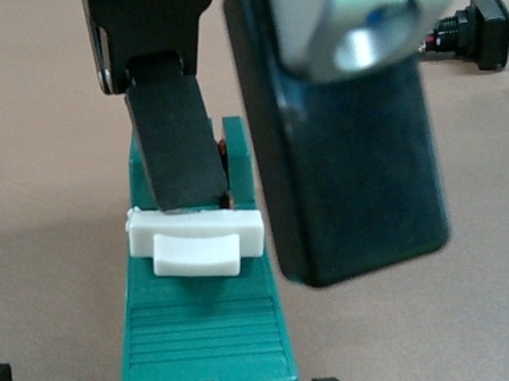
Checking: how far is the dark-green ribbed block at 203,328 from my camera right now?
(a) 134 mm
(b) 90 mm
a
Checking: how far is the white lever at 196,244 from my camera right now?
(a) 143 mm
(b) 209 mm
a
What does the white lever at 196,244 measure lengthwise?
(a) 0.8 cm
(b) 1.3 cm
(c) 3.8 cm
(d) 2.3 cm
c
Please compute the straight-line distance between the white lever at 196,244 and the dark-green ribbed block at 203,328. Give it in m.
0.023 m
